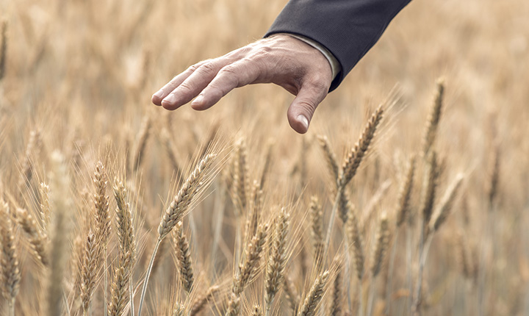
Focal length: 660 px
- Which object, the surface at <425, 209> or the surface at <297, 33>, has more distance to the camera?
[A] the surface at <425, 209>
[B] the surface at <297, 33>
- A
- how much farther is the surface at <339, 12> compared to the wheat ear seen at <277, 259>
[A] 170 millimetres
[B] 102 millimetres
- B
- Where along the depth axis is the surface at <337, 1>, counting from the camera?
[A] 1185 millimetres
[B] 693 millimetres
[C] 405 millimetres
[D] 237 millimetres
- B
